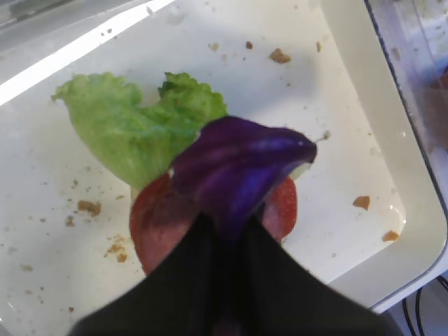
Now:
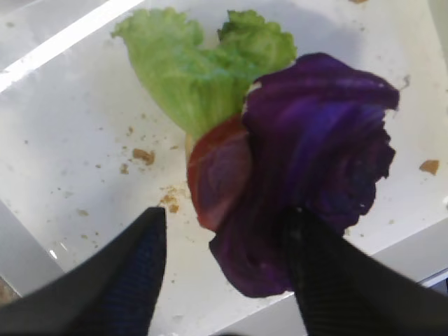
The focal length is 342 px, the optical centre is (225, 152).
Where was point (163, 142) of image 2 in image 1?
[109, 192]
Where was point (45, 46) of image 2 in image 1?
out of view
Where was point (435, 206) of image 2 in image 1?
[370, 238]
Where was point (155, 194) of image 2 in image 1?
[102, 244]
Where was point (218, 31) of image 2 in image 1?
[159, 89]
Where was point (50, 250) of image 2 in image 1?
out of view
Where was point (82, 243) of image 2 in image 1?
[26, 299]
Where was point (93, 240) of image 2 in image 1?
[38, 295]
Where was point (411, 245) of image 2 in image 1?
[352, 276]
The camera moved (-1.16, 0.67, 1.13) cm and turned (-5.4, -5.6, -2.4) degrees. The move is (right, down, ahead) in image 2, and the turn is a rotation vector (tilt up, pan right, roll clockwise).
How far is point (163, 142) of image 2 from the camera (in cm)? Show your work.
In image 1: (109, 192)
Lens distortion: small
Without the rotation = (109, 192) rotated by (5.4, 5.6, 2.4) degrees = (145, 155)
Shift in x = 145 − 163 = -18 px
Pixels from centre = 145 − 225 = -80 px
Depth = (focal length × move right − pixels from centre × move ahead) ÷ shift = (342 × (-1.16) − (-80) × 1.13) ÷ (-18) = (-396.72 − (-90.4)) ÷ (-18) = -306.32 ÷ (-18) = 17.0 cm
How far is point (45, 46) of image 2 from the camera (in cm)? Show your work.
In image 1: out of view, so can't triangulate
Depth by eye ≈ 15.5 cm
